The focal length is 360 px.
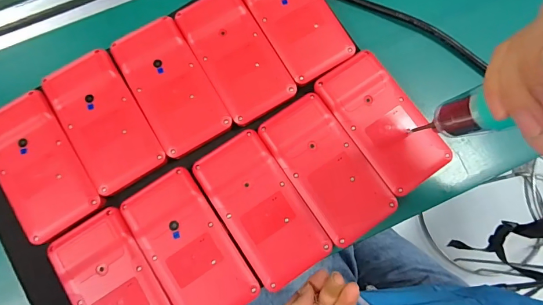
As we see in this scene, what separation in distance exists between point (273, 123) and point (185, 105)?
0.254ft

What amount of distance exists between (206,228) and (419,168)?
179 mm

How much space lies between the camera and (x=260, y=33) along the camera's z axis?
313 mm

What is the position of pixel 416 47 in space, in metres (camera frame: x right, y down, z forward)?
(0.142, -0.103, 0.343)

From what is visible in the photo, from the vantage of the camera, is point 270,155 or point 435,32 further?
point 435,32

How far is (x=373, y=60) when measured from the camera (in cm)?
30.6

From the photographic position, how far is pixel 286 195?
0.288m

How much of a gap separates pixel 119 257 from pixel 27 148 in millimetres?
121

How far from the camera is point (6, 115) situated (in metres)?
0.306

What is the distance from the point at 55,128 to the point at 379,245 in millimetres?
396

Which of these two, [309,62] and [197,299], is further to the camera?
[309,62]

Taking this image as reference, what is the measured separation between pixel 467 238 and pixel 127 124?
1.003 meters

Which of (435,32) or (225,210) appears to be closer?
(225,210)

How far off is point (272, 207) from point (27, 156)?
0.207 m

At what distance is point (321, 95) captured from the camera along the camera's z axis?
0.991 feet

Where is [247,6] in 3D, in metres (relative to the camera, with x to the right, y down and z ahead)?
(-0.022, -0.132, 0.317)

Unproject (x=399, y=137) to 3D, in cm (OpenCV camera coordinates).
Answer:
(10.7, -1.3, 29.5)

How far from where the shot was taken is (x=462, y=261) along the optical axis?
3.306 feet

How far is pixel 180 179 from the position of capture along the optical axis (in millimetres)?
293

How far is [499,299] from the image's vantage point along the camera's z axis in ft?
1.165

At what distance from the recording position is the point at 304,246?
280mm
